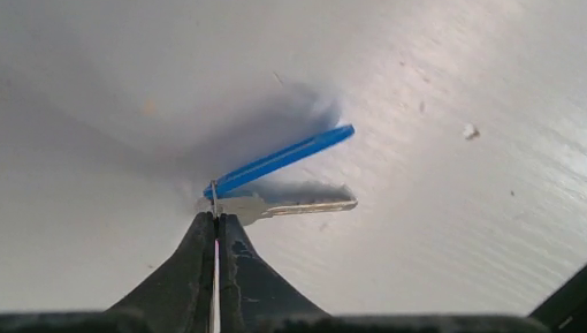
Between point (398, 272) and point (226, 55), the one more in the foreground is point (226, 55).
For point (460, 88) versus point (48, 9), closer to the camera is point (48, 9).
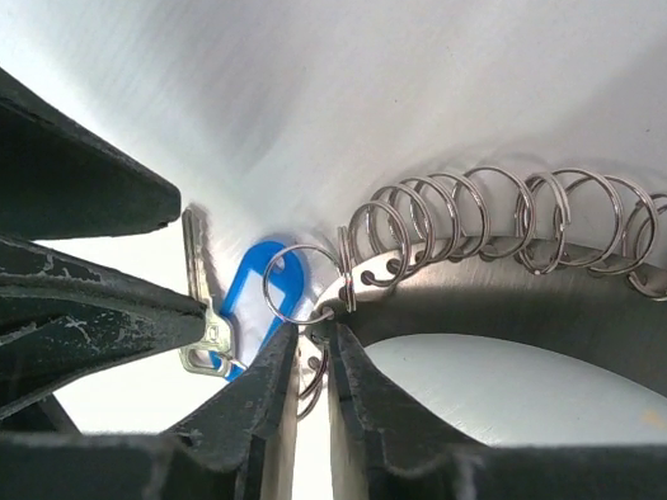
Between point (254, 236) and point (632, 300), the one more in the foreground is point (632, 300).
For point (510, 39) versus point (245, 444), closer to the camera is point (245, 444).
